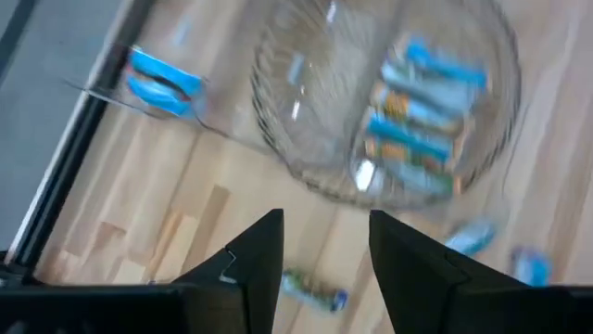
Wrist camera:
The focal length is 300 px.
What is the distance between the camera and point (x=565, y=279)? Use cm. 38.7
Estimate the distance from the camera to point (x=202, y=178). Use cm. 40.9
what depth is point (x=437, y=16) at
Use cm. 42.0
Based on this photo, what's the distance between point (x=437, y=16) and point (x=565, y=279)? Use cm. 39.2
Tell me how far into the scene point (x=56, y=61) sits, measured from the camera. Use cm. 43.0
